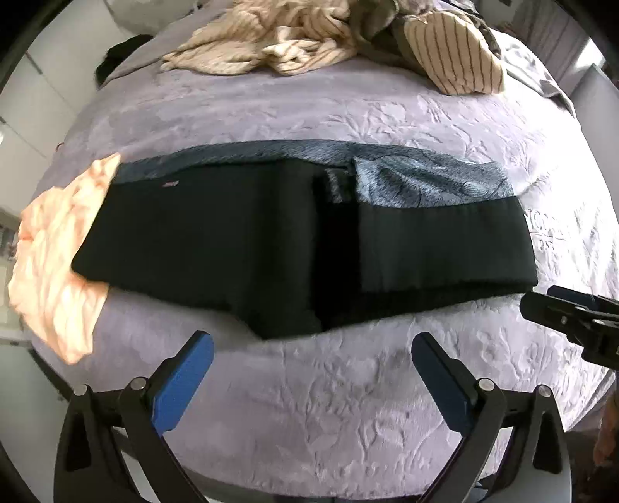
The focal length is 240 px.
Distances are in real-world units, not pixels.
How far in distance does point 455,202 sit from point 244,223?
0.215 metres

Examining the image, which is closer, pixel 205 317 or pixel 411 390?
pixel 411 390

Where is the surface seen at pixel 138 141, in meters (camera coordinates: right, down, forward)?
(-0.305, -0.217, 0.297)

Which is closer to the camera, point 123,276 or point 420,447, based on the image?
point 420,447

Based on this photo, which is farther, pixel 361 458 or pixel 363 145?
pixel 363 145

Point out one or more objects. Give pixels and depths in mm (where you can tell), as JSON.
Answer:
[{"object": "lilac embossed plush bedspread", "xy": [348, 418], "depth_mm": 187}, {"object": "crumpled peach-coloured cloth", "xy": [58, 266]}]

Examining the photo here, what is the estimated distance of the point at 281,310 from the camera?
19.3 centimetres

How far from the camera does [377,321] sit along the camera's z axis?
20.8cm

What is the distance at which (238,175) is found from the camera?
24.1 centimetres

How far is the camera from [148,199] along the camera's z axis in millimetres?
242

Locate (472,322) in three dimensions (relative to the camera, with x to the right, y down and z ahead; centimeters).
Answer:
(15.7, 5.6, 19.1)

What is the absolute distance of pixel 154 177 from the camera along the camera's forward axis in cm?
25.0

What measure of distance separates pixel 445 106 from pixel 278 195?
0.989ft

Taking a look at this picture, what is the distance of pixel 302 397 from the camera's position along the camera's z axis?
19.6 centimetres

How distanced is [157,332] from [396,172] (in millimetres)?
303

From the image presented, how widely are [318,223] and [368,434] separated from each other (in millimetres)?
209

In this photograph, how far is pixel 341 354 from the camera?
0.667ft

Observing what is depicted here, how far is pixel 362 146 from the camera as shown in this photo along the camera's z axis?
0.240 meters
